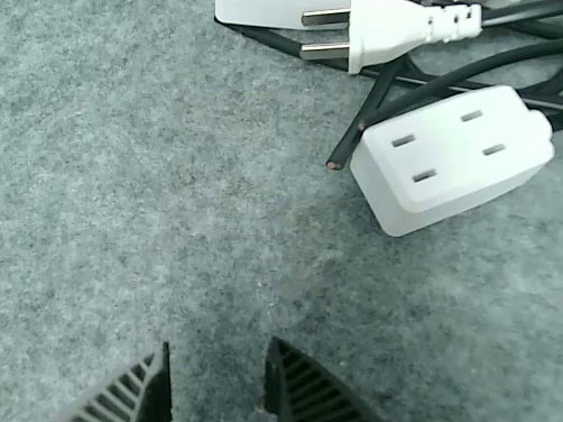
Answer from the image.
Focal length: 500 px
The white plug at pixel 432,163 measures 3.1 centimetres across.
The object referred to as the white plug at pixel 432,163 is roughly 5.4 centimetres long.
